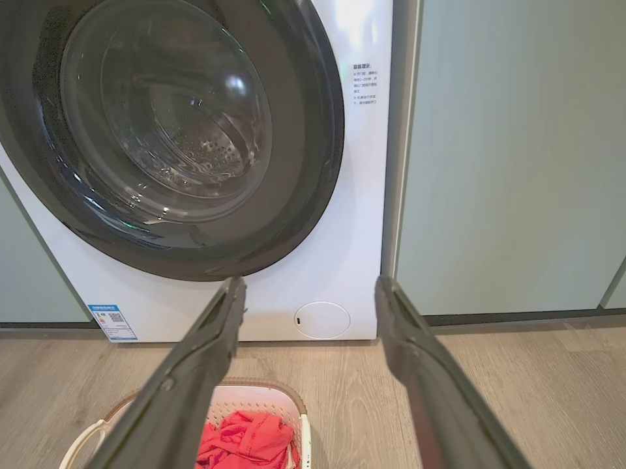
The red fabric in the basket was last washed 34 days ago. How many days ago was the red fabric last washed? The red fabric was last washed 34 days ago.
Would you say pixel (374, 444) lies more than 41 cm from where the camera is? Yes.
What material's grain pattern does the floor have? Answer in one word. Wood
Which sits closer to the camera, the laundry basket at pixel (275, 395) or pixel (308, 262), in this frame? The laundry basket at pixel (275, 395).
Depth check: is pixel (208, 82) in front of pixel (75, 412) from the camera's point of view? Yes.
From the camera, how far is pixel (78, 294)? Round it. Approximately 65 cm.
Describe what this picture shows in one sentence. Two gripper fingers reach toward a white front-loading machine with a dark round door, with a basket of red cloth on the wood-look floor in front of it.
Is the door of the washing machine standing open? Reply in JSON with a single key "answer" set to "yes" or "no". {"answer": "no"}
